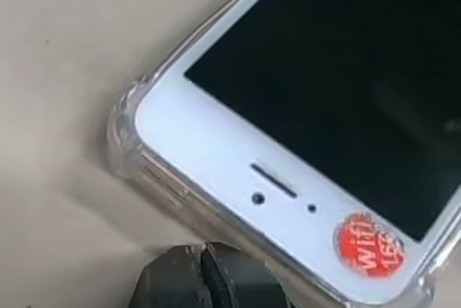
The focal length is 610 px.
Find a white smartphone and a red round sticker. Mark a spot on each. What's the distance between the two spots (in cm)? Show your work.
White smartphone: at (348, 104), depth ≈ 11.1 cm
Red round sticker: at (368, 250), depth ≈ 9.9 cm
Difference across the image ≈ 2.7 cm
Depth difference = 11.1 - 9.9 = 1.2 cm
Straight-line distance = √(difference across the image² + depth difference²) = √(2.7² + 1.2²) = 3.0 cm
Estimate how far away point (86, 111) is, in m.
0.112
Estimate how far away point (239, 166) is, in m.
0.104
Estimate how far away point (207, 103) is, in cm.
10.9
